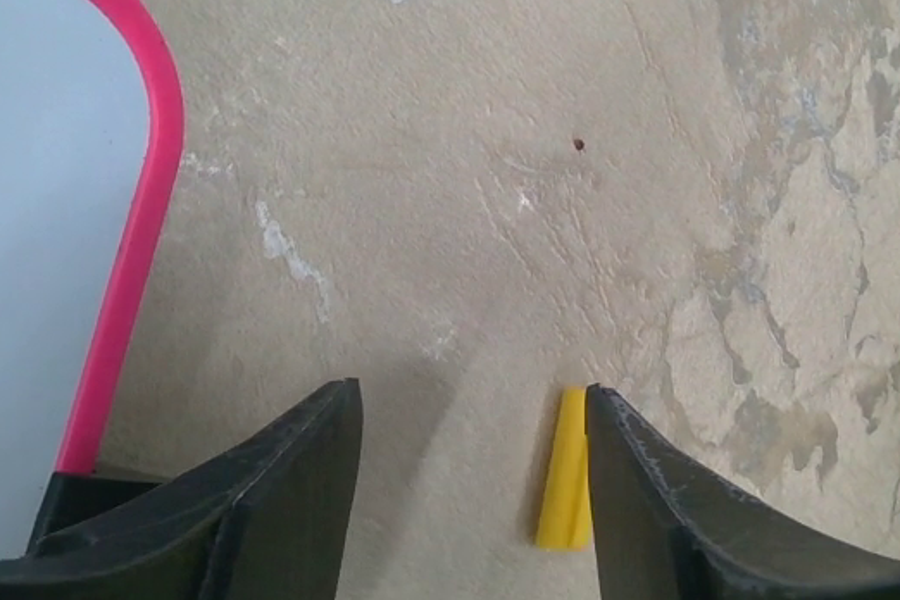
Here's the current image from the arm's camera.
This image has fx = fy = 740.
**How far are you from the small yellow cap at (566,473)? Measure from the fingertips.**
0.057 metres

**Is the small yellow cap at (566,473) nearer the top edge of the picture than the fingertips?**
no

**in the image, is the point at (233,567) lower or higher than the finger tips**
lower

